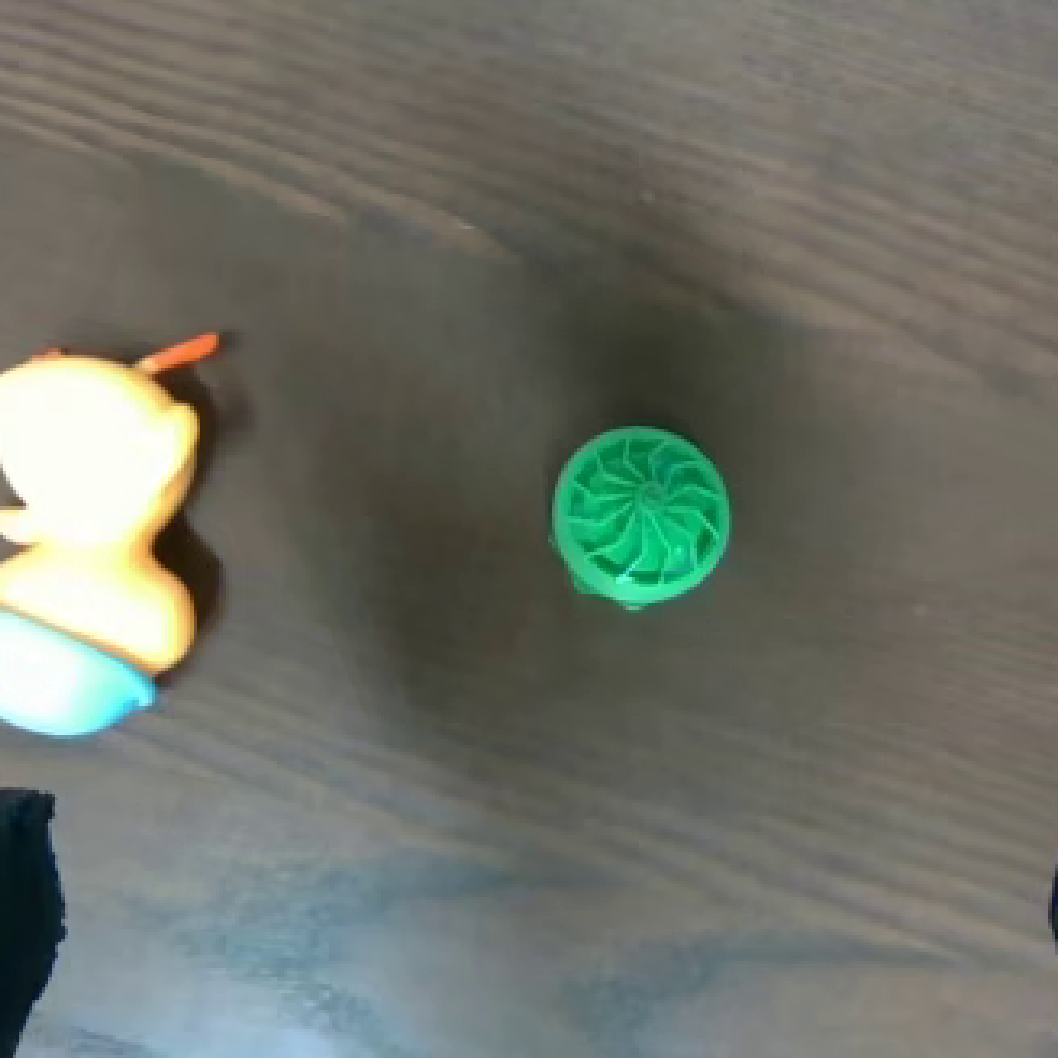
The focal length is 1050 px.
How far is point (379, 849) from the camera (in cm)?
29.1
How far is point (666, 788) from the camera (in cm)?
30.4
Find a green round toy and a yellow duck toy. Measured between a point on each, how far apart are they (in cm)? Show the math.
Green round toy: pixel (640, 511), depth ≈ 29.9 cm
Yellow duck toy: pixel (72, 627), depth ≈ 26.1 cm
Difference across the image ≈ 14.8 cm
Depth difference = 29.9 - 26.1 = 3.8 cm
Total distance = √(difference across the image² + depth difference²) = √(14.8² + 3.8²) = 15.3 cm
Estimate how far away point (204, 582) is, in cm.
30.9
